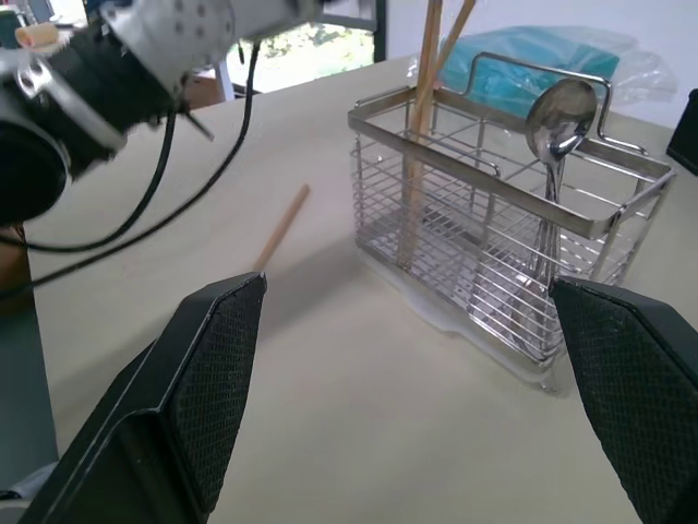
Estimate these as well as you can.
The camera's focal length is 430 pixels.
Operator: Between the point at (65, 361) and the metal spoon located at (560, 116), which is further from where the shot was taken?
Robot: point at (65, 361)
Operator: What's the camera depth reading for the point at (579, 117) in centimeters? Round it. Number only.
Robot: 25
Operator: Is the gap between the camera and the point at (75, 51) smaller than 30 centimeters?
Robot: Yes.
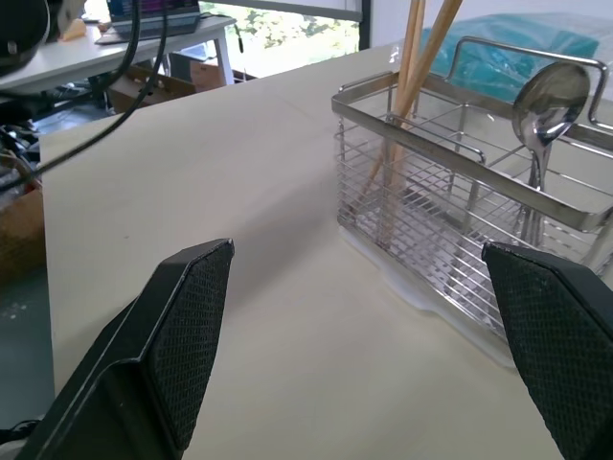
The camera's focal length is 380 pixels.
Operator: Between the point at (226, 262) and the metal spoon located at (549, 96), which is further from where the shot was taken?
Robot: metal spoon located at (549, 96)
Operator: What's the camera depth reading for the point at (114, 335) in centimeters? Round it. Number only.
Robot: 6
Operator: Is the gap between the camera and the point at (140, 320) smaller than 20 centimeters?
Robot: Yes.
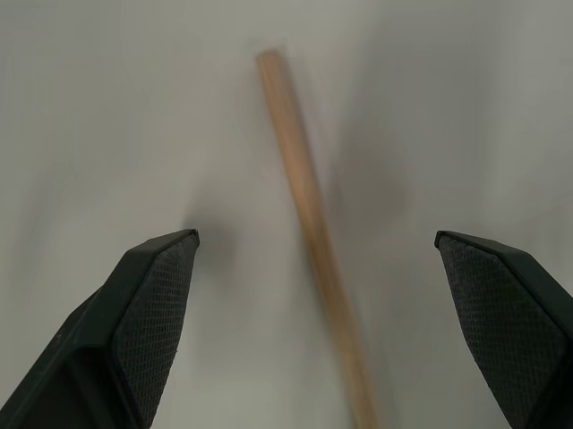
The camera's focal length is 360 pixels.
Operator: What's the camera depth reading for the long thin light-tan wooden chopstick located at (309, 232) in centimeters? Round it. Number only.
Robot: 11
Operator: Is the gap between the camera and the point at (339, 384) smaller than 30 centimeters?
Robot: Yes.
